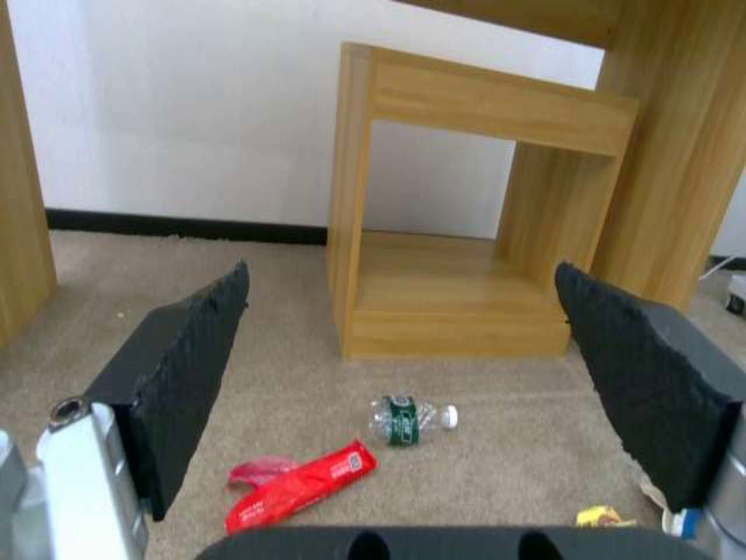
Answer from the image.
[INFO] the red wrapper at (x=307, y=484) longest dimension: 0.22 metres.
